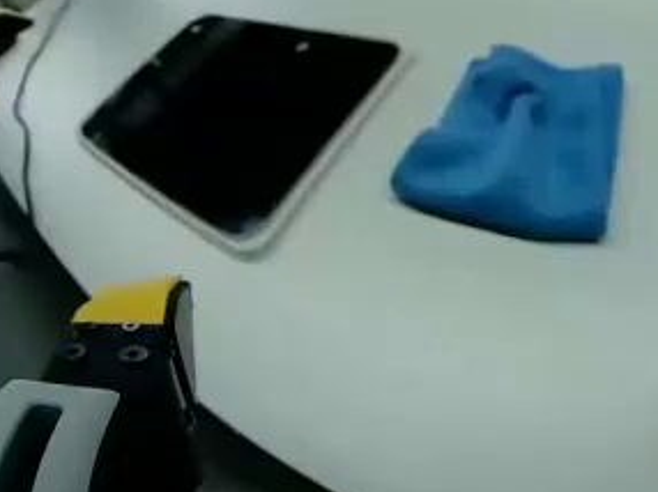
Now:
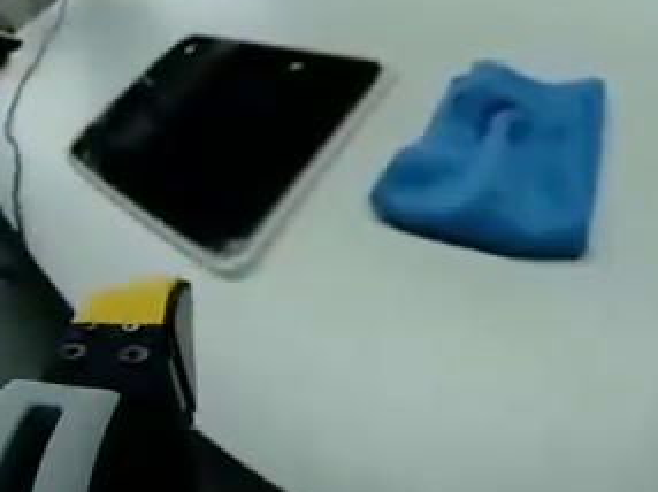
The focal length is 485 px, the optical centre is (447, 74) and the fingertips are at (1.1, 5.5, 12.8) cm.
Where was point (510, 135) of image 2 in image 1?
[530, 119]
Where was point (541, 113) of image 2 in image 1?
[561, 98]
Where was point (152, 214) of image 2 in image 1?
[166, 195]
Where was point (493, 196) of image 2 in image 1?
[513, 179]
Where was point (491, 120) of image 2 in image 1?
[511, 103]
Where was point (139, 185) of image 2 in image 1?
[150, 165]
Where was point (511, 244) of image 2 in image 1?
[530, 228]
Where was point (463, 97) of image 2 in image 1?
[483, 80]
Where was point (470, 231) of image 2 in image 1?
[489, 213]
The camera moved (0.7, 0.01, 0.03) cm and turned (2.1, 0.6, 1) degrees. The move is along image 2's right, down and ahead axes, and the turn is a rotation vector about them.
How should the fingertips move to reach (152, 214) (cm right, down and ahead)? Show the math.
Match in image 1: (166, 195)
Lens distortion: too large to triangulate
Depth ≈ 23.1 cm
Right of the camera ≈ -16.7 cm
Down from the camera ≈ 8.0 cm
From the fingertips = (right, down, depth) - fingertips = (-16.7, 8.0, 23.1) - (1.1, 5.5, 12.8) = (-17.8, 2.5, 10.3) cm
Between the fingers? no
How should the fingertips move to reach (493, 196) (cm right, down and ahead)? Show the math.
Match in image 1: (513, 179)
Lens distortion: small
Corrected for the turn = (513, 179) rotated by (-2.1, -0.6, -1) degrees = (510, 196)
Shift in x = 510 - 493 = 17 px
Pixels from centre = 510 - 447 = 63 px
Depth = (focal length × move right - pixels from centre × move ahead) / shift = (485 × 0.7 - 63 × 0.03) / 17 = (339.5 - 1.89) / 17 = 337.61 / 17 = 19.9 cm
Right of the camera ≈ 2.0 cm
Down from the camera ≈ 5.2 cm
From the fingertips = (right, down, depth) - fingertips = (2.0, 5.2, 19.9) - (1.1, 5.5, 12.8) = (0.9, -0.3, 7.1) cm
Between the fingers? no
